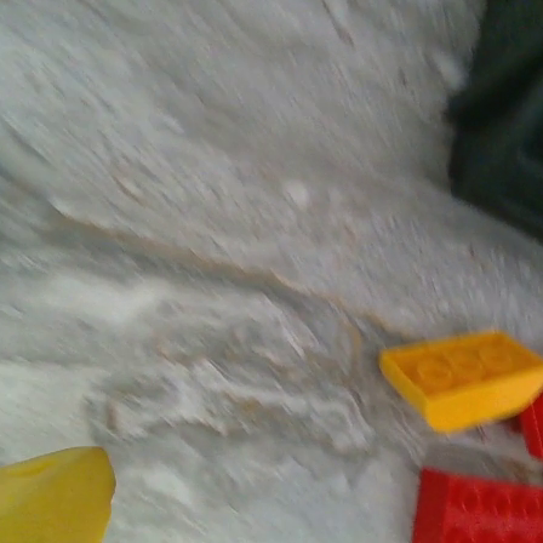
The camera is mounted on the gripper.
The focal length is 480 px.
1. If the photo is cropped starting at the upper edge, would the yellow-orange brick at column 466, row 378 be removed before the long red brick at column 489, row 519?
yes
2. Should a planner that only sees the left half of the picture be able to grasp the yellow-orange brick at column 466, row 378?
no
3. To group a napkin with the long red brick at column 489, row 519, which side of the photo, right or left, should it be placed on?
right
4. If you stood in front of the camera looking at it, would the yellow-orange brick at column 466, row 378 be on your left?
yes
5. A crop window starts centred on the image; to move it farther from the long red brick at column 489, row 519, should it slide right or left?
left
